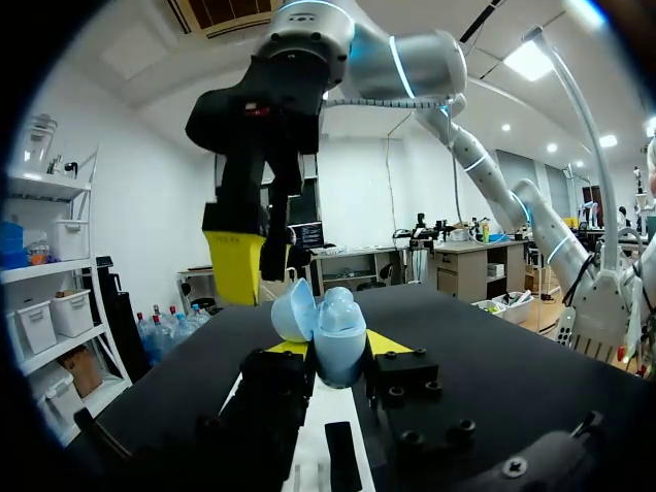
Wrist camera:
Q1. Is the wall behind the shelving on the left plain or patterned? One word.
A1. Plain

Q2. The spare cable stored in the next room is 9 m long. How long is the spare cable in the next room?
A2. The spare cable is 9 m long.

Q3. What distance separates the surface at [450, 198] from the camera?
A3. Looks like 280cm.

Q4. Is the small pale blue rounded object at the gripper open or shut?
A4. Open, lid tipped back

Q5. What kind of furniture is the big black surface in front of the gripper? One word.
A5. Table

